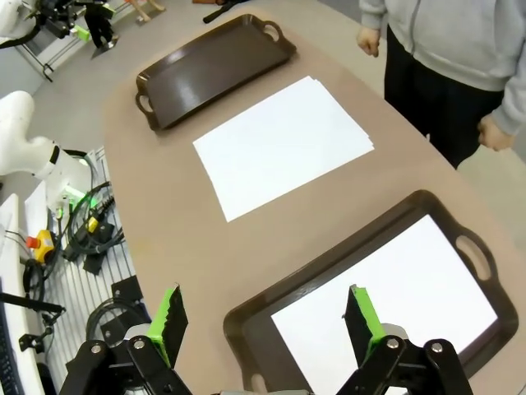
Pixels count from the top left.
* **width of the paper seen at (297, 135):** 29.6 cm
* **the paper seen at (297, 135) camera depth:** 55.9 cm
